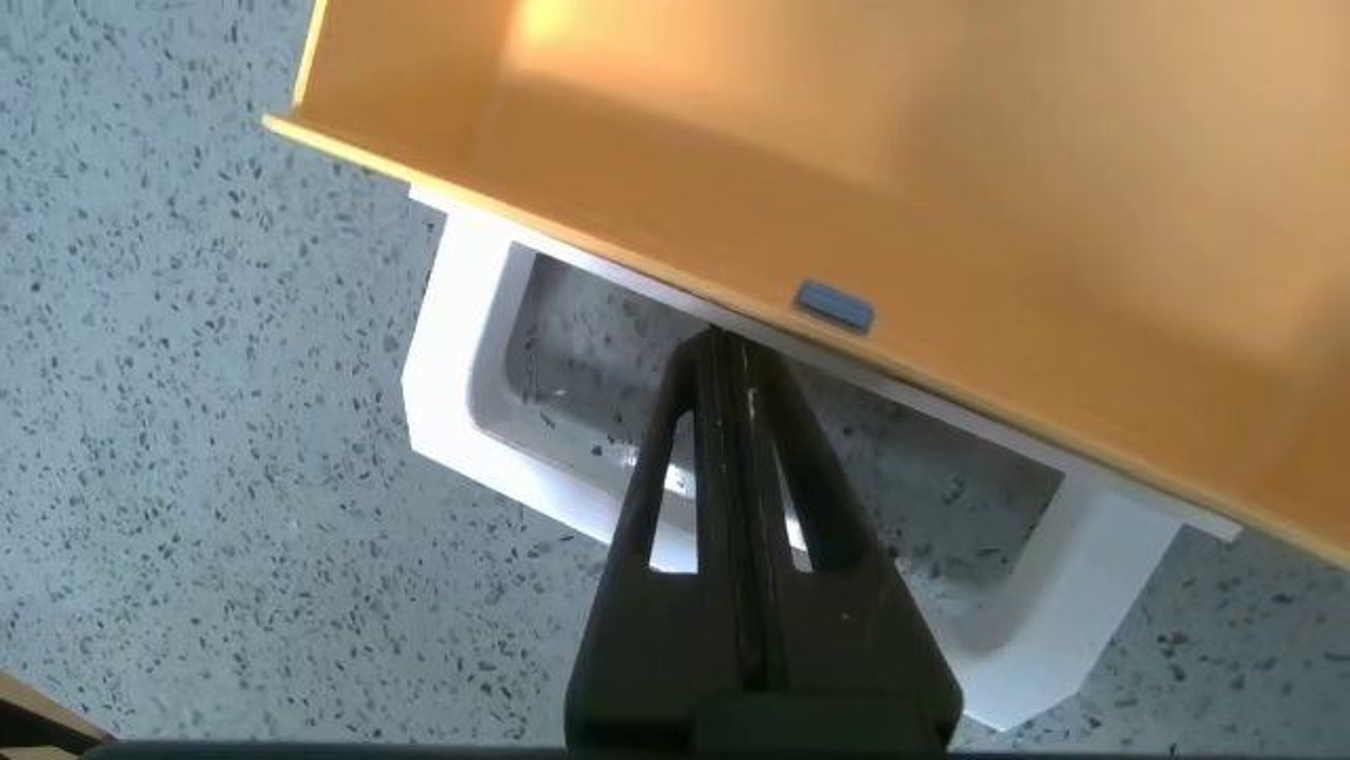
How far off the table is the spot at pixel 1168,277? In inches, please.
Around 1.0 inches
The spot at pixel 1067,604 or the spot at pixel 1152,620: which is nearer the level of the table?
The spot at pixel 1152,620
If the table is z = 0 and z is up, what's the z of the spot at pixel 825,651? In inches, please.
Around 4.0 inches
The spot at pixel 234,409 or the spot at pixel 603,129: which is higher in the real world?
The spot at pixel 603,129
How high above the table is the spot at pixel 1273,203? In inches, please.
Around 1.0 inches
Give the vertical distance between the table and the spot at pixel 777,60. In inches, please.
Around 0.9 inches
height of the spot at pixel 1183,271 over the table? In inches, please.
Around 1.0 inches
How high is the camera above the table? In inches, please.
Around 6.6 inches
